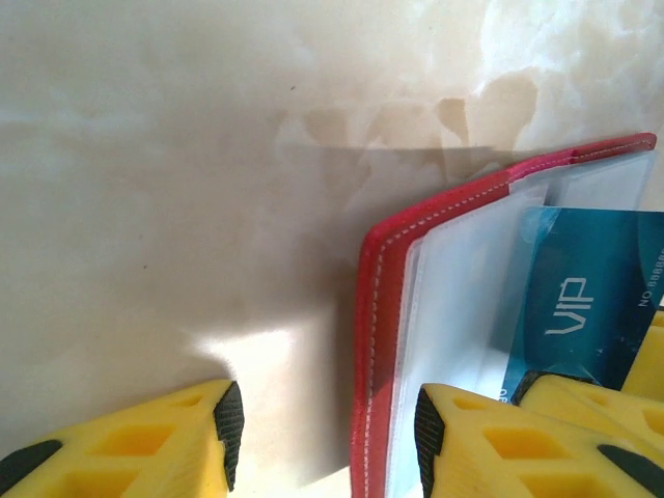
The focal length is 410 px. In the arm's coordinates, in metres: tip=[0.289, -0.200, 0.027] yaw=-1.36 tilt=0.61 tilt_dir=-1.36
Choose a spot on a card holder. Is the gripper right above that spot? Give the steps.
Card holder: pixel (437, 285)
Going straight down, the gripper lands at: (296, 367)
Offset right in the image ≈ 0.035 m
Offset up in the image ≈ 0.019 m
Image right, in the arm's axes = (cos(yaw), sin(yaw)) = (cos(-1.36), sin(-1.36)) = (0.209, -0.978)
Image up, in the arm's axes = (-sin(yaw), cos(yaw)) = (0.978, 0.209)
Move = offset right × image right + offset up × image up = 0.035 × (0.209, -0.978) + 0.019 × (0.978, 0.209) = (0.026, -0.030) m
Target = tip + move = (0.289, -0.200) + (0.026, -0.030) = (0.315, -0.230) m
Distance to move = √(0.026² + (-0.030)²) = 0.040 m
Lined up (within 0.02 m)? 0.040 ≥ 0.02, so no
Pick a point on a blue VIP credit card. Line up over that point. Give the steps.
Blue VIP credit card: pixel (596, 279)
Going straight down, the gripper lands at: (296, 367)
Offset right in the image ≈ 0.084 m
Offset up in the image ≈ 0.014 m
Image right, in the arm's axes = (cos(yaw), sin(yaw)) = (cos(-1.36), sin(-1.36)) = (0.209, -0.978)
Image up, in the arm's axes = (-sin(yaw), cos(yaw)) = (0.978, 0.209)
Move = offset right × image right + offset up × image up = 0.084 × (0.209, -0.978) + 0.014 × (0.978, 0.209) = (0.031, -0.079) m
Target = tip + move = (0.289, -0.200) + (0.031, -0.079) = (0.320, -0.279) m
Distance to move = √(0.031² + (-0.079)²) = 0.085 m
Already lined up (within 0.02 m)? 0.085 ≥ 0.02, so no
